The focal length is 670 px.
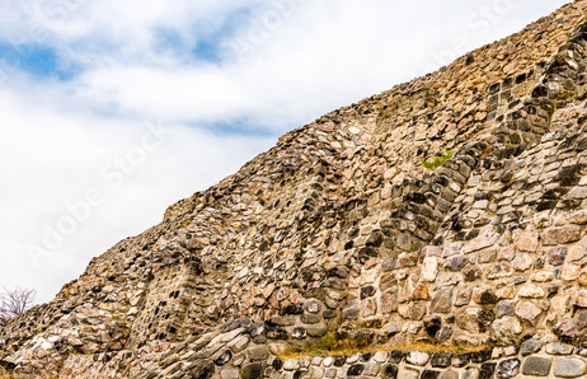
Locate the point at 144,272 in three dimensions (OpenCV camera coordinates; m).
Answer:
(-3.47, 2.00, 16.43)

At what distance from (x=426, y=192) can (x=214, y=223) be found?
798 cm

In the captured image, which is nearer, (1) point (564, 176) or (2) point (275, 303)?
(1) point (564, 176)

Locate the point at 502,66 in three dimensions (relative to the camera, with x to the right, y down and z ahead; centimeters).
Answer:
(368, -215, 1157)

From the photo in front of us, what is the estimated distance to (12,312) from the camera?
3062 centimetres

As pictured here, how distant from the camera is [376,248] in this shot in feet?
25.8

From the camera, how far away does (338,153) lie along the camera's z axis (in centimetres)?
1498

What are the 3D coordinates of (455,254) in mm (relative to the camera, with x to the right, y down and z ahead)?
(1557, 626, 6268)

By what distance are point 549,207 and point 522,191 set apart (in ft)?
1.81

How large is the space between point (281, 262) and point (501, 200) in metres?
5.94

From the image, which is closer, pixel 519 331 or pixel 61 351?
pixel 519 331

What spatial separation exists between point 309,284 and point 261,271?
477cm

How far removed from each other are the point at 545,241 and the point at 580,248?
1.29 ft

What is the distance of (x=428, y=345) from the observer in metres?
5.73

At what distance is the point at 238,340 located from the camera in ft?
22.6

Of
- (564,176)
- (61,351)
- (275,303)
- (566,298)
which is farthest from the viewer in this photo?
(61,351)

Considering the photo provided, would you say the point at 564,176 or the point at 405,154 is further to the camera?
the point at 405,154

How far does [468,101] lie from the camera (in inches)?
452

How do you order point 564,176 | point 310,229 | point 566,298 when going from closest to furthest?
point 566,298 → point 564,176 → point 310,229

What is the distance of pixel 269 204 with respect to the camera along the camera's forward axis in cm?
1514

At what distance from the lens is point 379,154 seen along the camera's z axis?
13345mm

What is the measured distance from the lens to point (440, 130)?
11.6 metres

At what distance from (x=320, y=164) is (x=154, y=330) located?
15.7 ft
